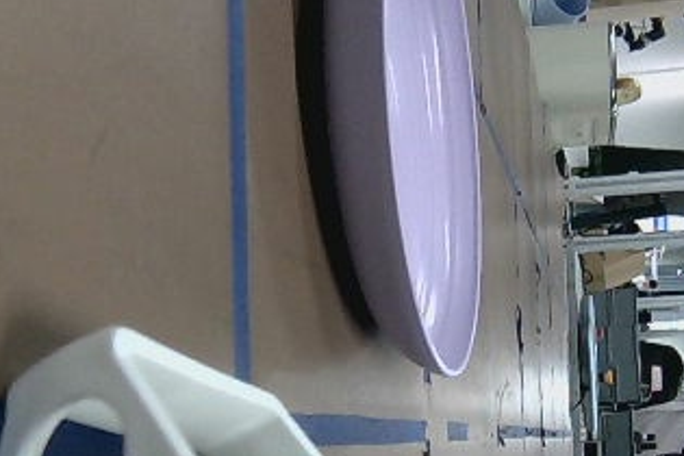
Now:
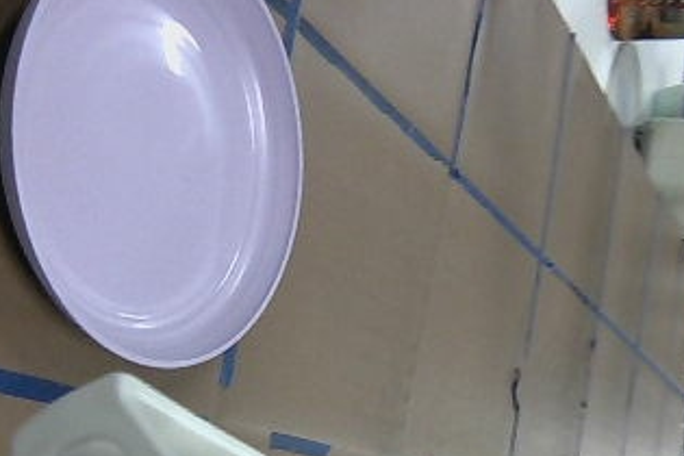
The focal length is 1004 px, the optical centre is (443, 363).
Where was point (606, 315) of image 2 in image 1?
[538, 237]
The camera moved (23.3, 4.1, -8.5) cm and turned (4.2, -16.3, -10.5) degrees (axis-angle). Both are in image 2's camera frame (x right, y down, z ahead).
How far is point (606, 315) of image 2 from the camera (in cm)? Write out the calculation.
Match in image 1: (538, 237)
Lens distortion: small
With the camera's turn undone = (538, 237) rotated by (-4.2, 16.3, 10.5) degrees = (856, 353)
Parallax in x = 856 - 606 = 250 px
Pixels from centre = 856 - 443 = 413 px
Depth = (focal length · move right - pixels from centre · move ahead) / parallax = (1004 · 23.3 - 413 · (-8.5)) / 250 = (23393.2 - (-3510.5)) / 250 = 26903.7 / 250 = 107.6 cm
